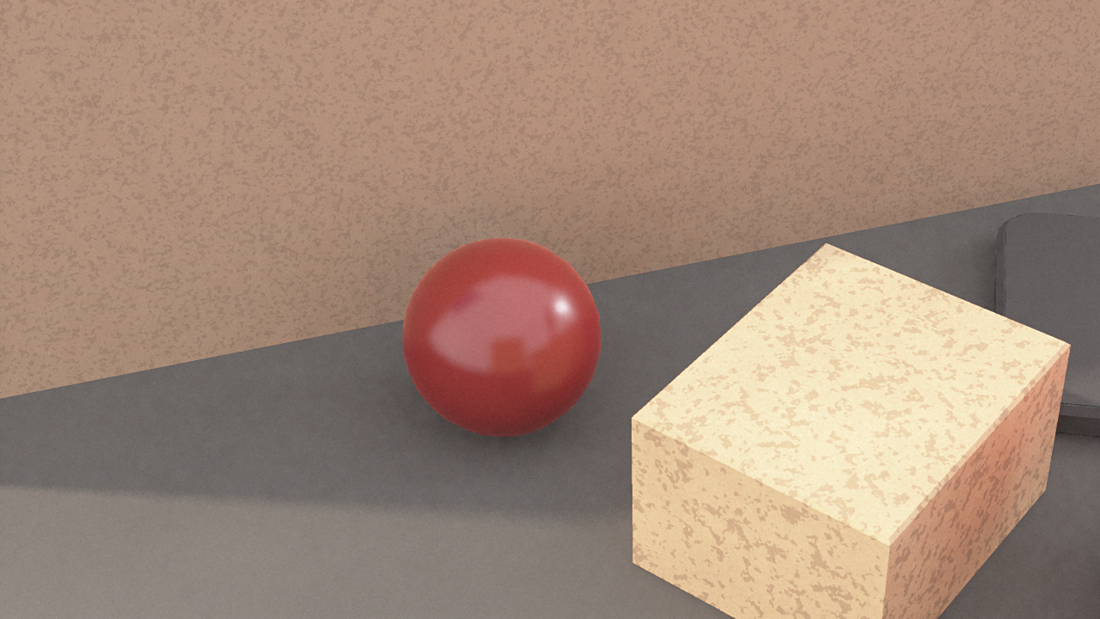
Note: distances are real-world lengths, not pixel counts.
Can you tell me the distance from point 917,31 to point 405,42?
121 mm

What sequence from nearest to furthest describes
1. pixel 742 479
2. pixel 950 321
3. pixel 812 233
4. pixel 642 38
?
pixel 742 479 < pixel 950 321 < pixel 642 38 < pixel 812 233

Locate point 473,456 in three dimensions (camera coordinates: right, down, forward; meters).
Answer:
(-0.016, 0.032, 0.421)

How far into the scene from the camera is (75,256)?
42.4 cm

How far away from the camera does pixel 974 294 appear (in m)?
0.459

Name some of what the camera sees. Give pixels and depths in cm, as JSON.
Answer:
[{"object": "box", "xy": [845, 449], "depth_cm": 35.9}]

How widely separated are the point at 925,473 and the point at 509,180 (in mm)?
132

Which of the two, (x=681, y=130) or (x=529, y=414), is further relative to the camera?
(x=681, y=130)

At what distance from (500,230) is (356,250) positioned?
0.034 metres

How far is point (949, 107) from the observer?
464mm

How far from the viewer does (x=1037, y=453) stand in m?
0.391

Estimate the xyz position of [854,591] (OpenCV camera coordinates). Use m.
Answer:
(0.055, 0.051, 0.353)

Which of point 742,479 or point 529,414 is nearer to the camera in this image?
point 742,479

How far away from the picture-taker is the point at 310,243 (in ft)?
1.438

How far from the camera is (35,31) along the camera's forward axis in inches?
15.32

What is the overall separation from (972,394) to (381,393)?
137mm

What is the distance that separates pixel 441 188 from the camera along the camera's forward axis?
439mm

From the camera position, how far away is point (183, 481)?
41.8cm
